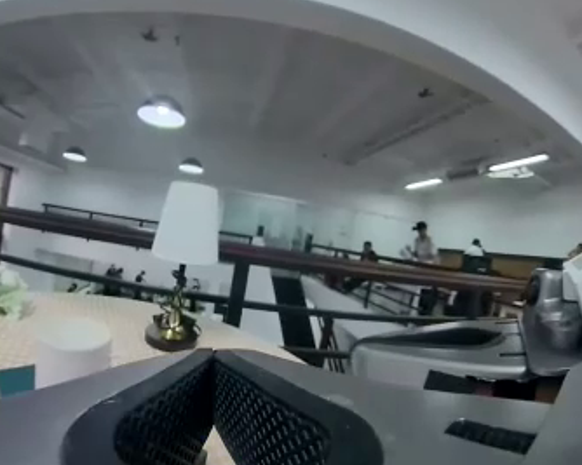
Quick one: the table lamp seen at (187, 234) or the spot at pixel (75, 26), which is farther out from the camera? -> The spot at pixel (75, 26).
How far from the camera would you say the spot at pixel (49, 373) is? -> ~16.3 cm.
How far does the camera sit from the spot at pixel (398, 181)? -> ~702.2 cm.
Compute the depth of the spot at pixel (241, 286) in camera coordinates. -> ~100.4 cm.
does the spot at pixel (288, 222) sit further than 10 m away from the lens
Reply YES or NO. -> NO.
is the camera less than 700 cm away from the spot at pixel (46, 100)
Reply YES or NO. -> YES.
